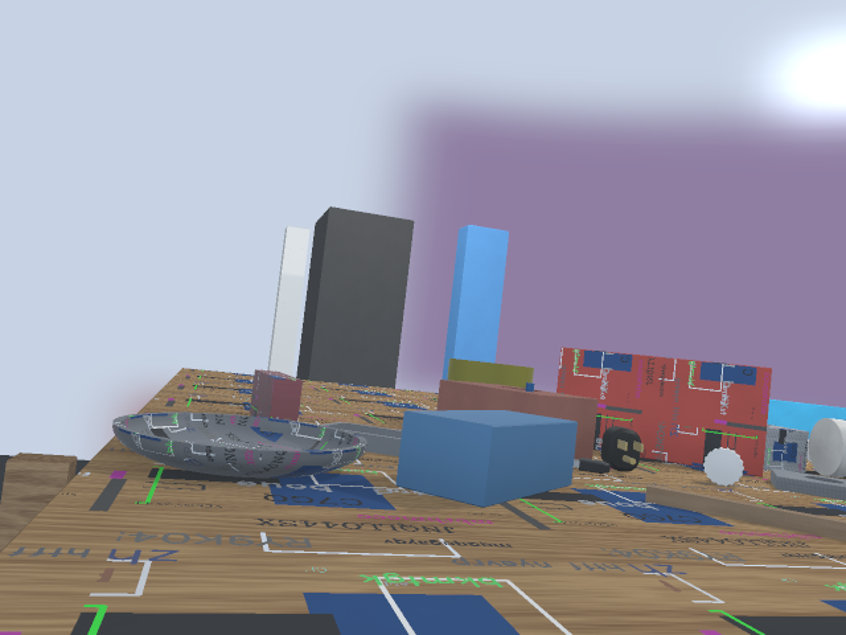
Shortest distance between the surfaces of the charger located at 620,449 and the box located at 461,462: 9.4cm
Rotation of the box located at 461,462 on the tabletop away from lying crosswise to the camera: 57 degrees
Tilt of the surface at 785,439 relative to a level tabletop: 90 degrees
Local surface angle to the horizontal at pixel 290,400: 90 degrees
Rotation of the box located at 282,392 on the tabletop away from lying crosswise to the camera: 68 degrees
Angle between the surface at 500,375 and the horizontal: 89 degrees
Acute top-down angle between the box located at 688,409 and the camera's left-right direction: 26 degrees
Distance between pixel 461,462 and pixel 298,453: 8.6cm
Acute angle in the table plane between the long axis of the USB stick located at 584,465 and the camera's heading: 78 degrees
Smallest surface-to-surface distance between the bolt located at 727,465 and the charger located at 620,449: 4.8cm
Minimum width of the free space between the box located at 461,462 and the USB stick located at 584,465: 7.2cm
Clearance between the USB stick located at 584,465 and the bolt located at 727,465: 7.6cm
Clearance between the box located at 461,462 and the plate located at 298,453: 2.3cm
